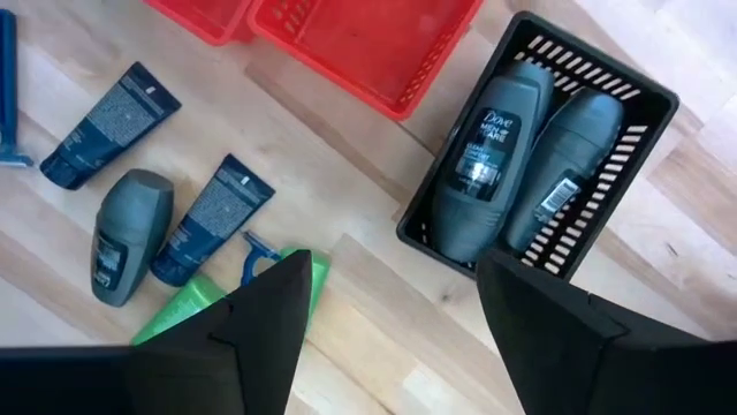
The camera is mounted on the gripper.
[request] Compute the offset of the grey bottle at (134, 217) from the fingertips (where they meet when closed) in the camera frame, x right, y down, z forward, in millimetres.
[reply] (-168, -11, 144)
